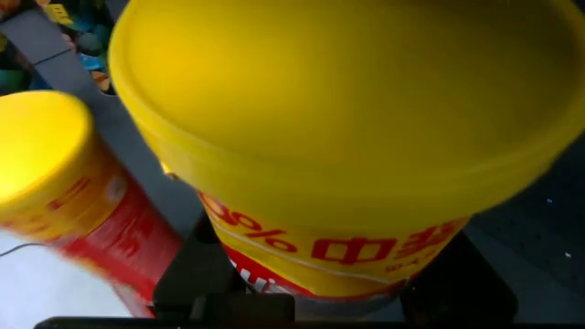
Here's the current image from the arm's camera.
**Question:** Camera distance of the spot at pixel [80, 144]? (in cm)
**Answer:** 11.8cm

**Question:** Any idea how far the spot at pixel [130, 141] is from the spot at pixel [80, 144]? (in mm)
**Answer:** 315mm

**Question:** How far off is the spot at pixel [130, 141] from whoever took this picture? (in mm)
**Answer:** 402mm

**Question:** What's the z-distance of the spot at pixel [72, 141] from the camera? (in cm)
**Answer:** 11.7cm

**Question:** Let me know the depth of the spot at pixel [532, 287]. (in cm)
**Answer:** 30.4cm

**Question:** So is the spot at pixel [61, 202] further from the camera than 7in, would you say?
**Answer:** nope

